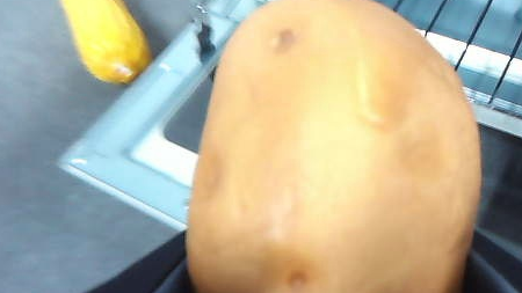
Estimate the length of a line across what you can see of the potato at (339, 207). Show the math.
Physical span ≈ 5.2 cm
Endpoints: (193, 183), (472, 230)
Span in the image = sqrt((472 - 193)^2 + (230 - 183)^2) = 283 px
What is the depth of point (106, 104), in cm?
37.6
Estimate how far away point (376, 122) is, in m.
0.08
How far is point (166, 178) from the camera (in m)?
0.29
